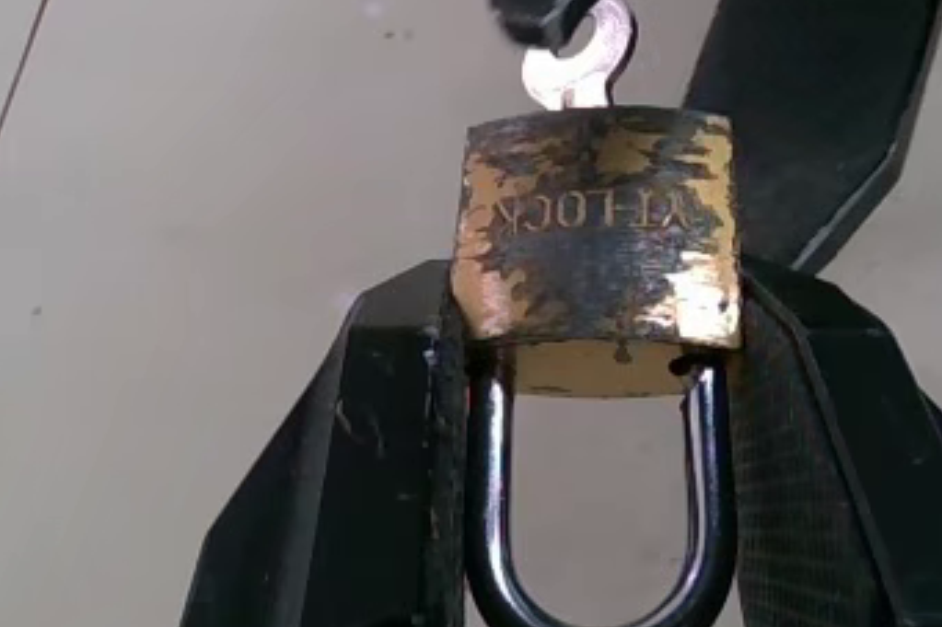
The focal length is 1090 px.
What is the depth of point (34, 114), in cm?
28.4
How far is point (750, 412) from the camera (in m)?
0.087
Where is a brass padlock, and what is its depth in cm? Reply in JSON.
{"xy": [598, 285], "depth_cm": 9.0}
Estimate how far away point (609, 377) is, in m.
0.095
